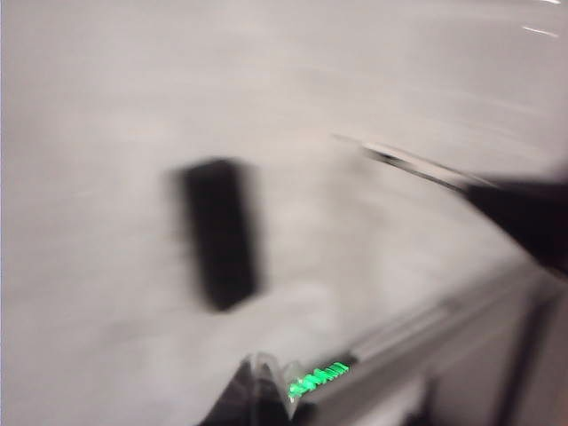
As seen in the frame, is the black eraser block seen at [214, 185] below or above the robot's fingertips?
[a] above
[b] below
[a] above
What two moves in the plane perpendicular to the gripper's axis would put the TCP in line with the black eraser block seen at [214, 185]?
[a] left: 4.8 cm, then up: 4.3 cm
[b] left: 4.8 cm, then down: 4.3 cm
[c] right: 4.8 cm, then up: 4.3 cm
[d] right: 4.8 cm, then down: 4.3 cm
[b] left: 4.8 cm, then down: 4.3 cm
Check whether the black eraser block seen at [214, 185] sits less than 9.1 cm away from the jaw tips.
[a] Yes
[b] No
[b] No
